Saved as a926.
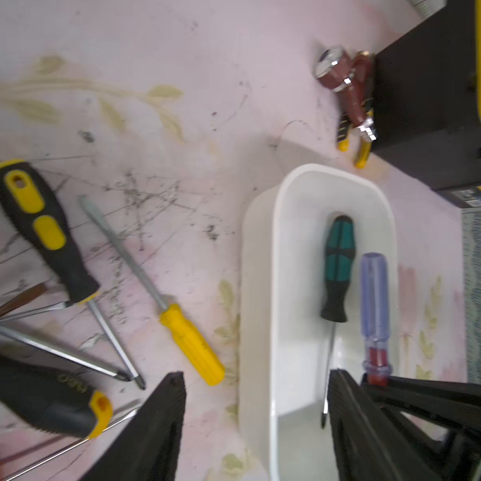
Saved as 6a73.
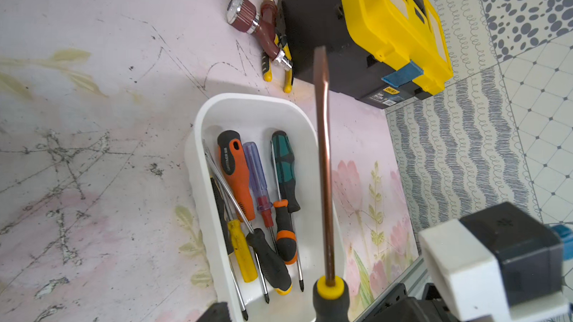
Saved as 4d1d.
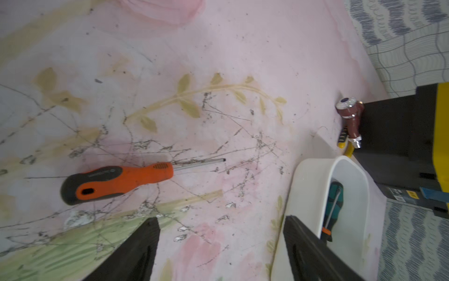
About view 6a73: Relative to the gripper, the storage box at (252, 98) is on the left.
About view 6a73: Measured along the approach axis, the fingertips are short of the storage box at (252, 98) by 21.4 centimeters.
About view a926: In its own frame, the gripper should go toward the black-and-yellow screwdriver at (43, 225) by 12.0 centimeters left and 2.4 centimeters up.
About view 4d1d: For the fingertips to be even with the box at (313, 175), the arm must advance 13.3 centimeters.
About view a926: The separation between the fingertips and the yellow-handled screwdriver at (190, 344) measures 12.1 centimeters.
